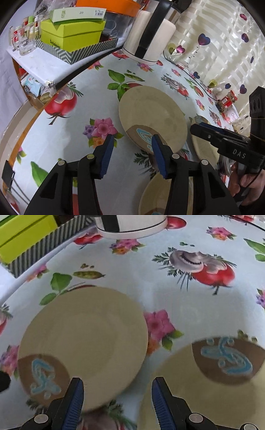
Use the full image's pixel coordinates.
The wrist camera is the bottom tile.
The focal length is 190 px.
does the spot at pixel 262,311 sit further than 30 cm away from the lens
No
closer one? the spot at pixel 194,284 / the spot at pixel 196,344
The spot at pixel 194,284 and the spot at pixel 196,344 differ in depth, and the closer of them is the spot at pixel 196,344.
What's the distance from my viewpoint to the spot at pixel 240,390?
Seen from the camera, the spot at pixel 240,390 lies at a depth of 14 cm.
Who's farther from the camera here, the spot at pixel 5,311 or the spot at pixel 128,232?
Of the pair the spot at pixel 5,311 and the spot at pixel 128,232, the one farther out is the spot at pixel 128,232.
If I'm looking through this camera, how far away is the spot at pixel 7,236?
The spot at pixel 7,236 lies at roughly 29 cm from the camera.
